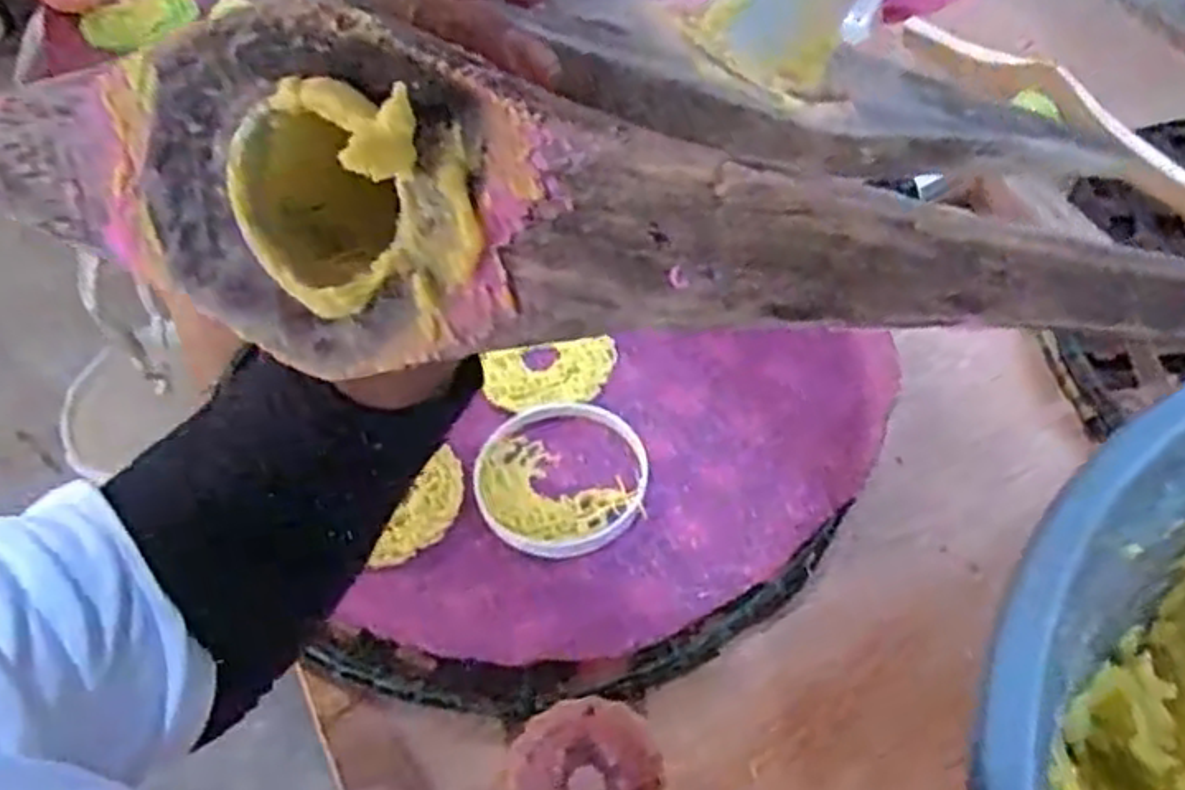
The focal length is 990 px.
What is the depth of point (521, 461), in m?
0.52
